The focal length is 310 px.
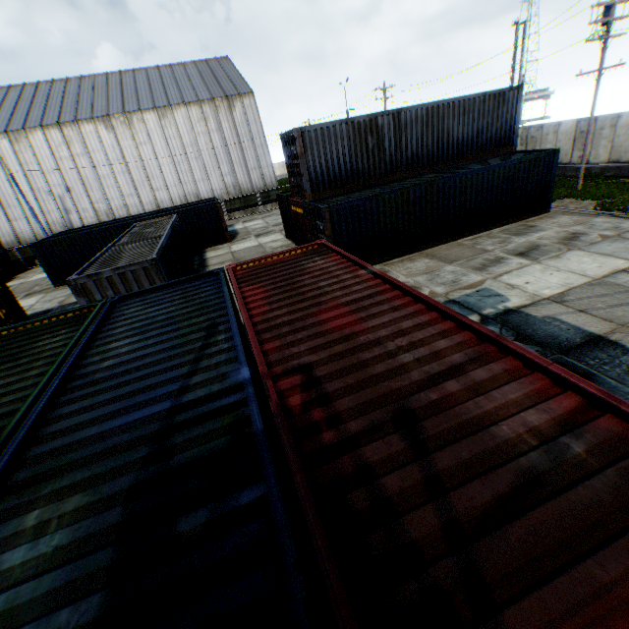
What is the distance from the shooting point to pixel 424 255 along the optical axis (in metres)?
14.2

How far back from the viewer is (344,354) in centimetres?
379

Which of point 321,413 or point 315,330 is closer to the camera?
point 321,413

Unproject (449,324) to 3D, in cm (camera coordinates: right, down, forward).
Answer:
(168, 13, 390)

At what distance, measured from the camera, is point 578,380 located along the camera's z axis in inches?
104

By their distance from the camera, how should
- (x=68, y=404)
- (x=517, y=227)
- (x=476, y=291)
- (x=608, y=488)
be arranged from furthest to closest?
(x=517, y=227)
(x=476, y=291)
(x=68, y=404)
(x=608, y=488)

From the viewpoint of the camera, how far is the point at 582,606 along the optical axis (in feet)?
5.09

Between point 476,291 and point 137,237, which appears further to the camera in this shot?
point 137,237

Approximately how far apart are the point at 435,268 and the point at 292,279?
8388 mm

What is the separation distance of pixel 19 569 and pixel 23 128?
41112mm

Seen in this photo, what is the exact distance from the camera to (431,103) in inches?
581

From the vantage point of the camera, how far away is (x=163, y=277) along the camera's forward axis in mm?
10242

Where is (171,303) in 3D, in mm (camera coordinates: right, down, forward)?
(-2893, -229, 6363)

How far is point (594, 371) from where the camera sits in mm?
6555

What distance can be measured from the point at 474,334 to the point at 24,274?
121 feet

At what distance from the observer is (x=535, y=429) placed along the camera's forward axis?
2457 millimetres

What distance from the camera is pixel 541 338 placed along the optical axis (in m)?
7.78

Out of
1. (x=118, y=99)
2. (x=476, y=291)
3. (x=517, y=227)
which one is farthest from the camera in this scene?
(x=118, y=99)

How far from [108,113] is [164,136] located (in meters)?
5.23

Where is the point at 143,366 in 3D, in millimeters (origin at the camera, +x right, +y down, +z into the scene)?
(-2391, 724, 4410)

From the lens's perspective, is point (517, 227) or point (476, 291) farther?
point (517, 227)

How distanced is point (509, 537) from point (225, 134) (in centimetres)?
3907

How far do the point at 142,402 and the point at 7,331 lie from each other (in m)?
5.29
